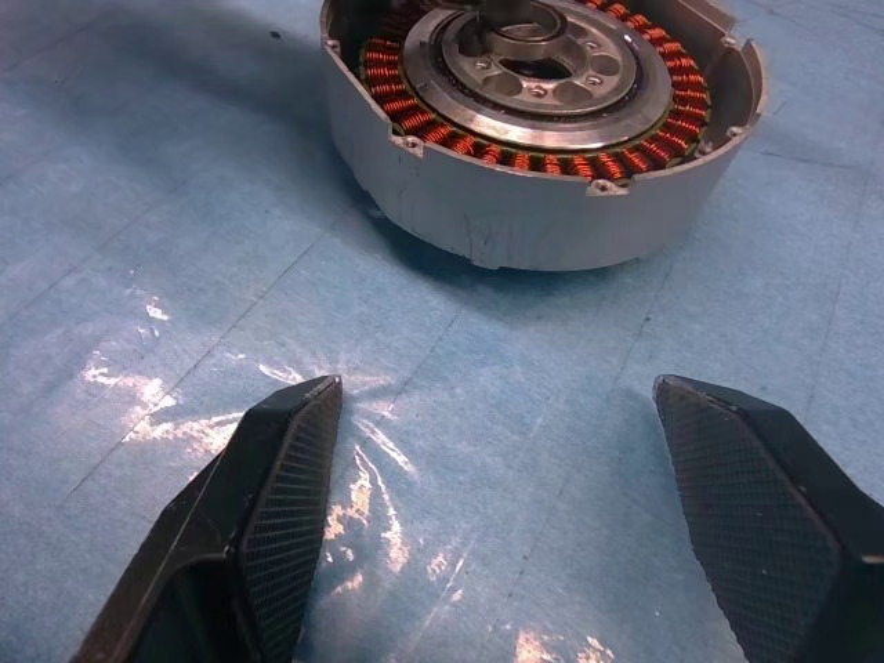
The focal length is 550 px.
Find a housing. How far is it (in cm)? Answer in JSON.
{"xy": [553, 178], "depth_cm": 9.8}
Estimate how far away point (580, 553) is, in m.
0.098
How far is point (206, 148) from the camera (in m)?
0.144
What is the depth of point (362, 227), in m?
0.134
